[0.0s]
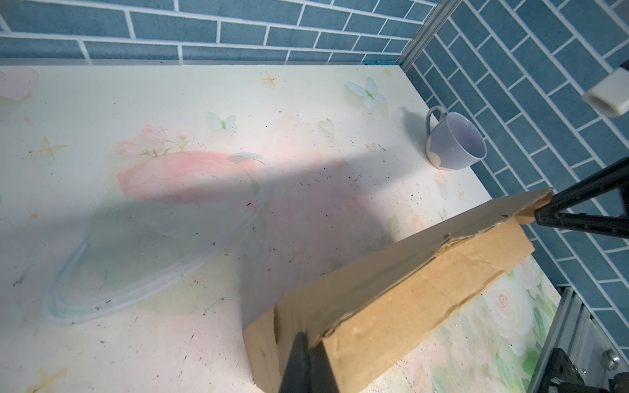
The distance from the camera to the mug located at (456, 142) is 450 millimetres.
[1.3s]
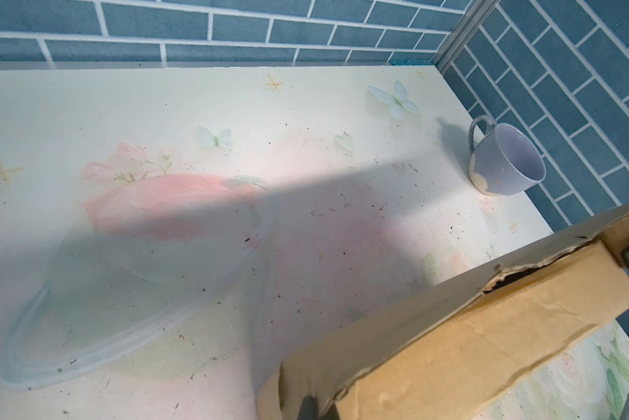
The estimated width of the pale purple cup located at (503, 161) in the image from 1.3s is 125 millimetres.
